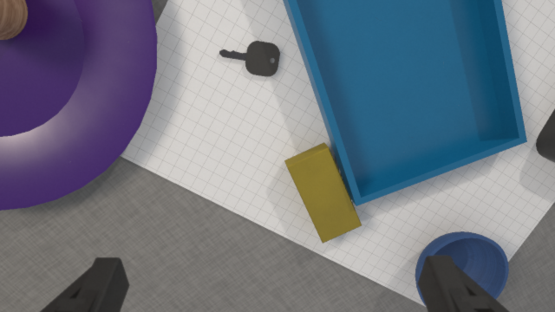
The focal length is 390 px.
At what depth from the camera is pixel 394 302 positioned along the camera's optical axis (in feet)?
1.247

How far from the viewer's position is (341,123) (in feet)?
1.058

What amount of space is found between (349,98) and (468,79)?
10.1 cm

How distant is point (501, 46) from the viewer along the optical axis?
0.974 feet

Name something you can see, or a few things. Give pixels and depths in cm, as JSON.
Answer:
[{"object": "key", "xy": [257, 58], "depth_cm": 30.3}, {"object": "bowl", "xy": [471, 259], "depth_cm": 36.6}, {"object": "block", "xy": [323, 191], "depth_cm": 32.0}, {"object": "tray", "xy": [408, 86], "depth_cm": 31.9}]

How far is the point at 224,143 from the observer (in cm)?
32.1

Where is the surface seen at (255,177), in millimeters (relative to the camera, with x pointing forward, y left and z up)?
(331, 19, -18)

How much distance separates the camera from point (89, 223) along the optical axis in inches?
13.02

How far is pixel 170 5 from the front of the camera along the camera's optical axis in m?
0.290

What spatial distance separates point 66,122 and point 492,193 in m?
0.370

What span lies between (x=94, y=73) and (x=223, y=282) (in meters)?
0.210

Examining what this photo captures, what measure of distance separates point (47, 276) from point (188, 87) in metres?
0.210

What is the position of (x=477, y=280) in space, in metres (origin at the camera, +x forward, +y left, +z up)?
(0.363, -0.187, -0.116)

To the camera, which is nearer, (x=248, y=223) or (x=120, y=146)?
(x=120, y=146)

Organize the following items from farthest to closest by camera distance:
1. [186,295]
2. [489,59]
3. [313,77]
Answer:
[186,295], [489,59], [313,77]

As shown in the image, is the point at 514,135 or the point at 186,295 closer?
the point at 514,135

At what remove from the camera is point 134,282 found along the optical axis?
1.146 feet

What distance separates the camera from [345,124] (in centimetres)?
32.3
